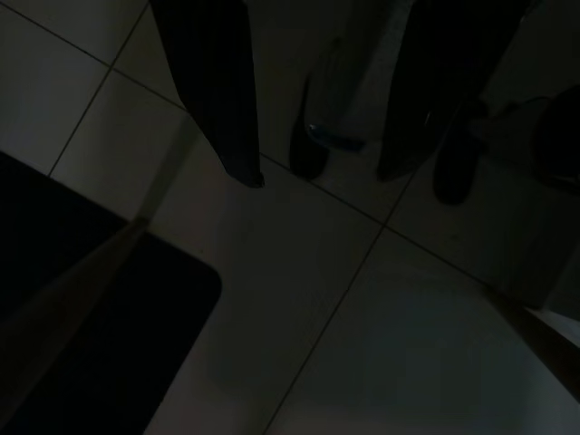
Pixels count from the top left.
<question>which is deeper the surface at [75, 285] or the surface at [248, 417]</question>
<answer>the surface at [248, 417]</answer>
<question>From this vantage point, how far off is the surface at [94, 56]?</question>
<answer>approximately 67.6 cm</answer>
<question>Estimate how far from the lens the surface at [348, 300] is.</question>
<answer>approximately 69.4 cm</answer>
